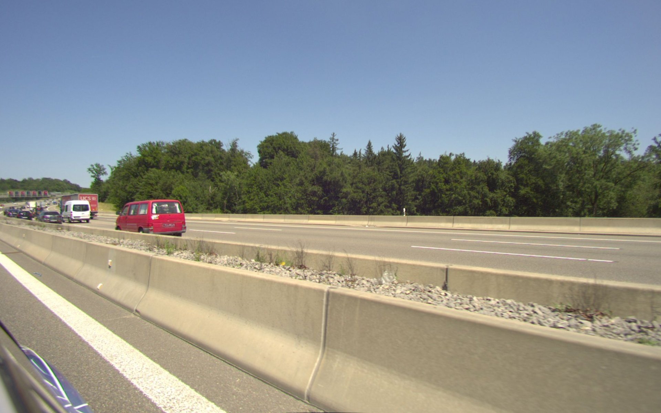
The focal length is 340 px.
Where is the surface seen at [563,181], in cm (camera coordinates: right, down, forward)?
(4643, -452, 6711)

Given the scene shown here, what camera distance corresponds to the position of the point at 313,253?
1128 cm

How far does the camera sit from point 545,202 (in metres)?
69.7

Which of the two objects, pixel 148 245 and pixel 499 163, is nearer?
pixel 148 245

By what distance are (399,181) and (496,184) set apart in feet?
66.2

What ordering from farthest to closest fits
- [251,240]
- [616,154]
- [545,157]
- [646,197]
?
[545,157], [616,154], [646,197], [251,240]

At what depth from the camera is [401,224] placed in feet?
85.3

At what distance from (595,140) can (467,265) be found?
238 ft

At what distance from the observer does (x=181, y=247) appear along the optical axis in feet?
26.3

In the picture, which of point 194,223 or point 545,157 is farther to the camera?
point 545,157

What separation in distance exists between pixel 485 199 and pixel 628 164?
24.7 m

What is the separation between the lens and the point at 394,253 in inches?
440

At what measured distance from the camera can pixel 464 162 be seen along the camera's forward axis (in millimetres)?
79399

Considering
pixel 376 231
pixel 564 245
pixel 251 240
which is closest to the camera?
pixel 564 245

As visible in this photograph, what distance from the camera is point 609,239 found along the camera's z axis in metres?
15.3

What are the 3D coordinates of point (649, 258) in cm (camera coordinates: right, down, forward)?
(901, 145, 954)

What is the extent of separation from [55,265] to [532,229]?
875 inches

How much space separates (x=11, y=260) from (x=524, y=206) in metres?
78.9

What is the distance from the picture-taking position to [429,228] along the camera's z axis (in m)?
23.7

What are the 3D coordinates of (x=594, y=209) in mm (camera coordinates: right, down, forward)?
(53453, 742, 68375)

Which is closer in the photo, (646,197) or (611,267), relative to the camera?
(611,267)

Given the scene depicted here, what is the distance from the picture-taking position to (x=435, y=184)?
78199 millimetres

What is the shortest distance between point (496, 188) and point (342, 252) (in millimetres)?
69489
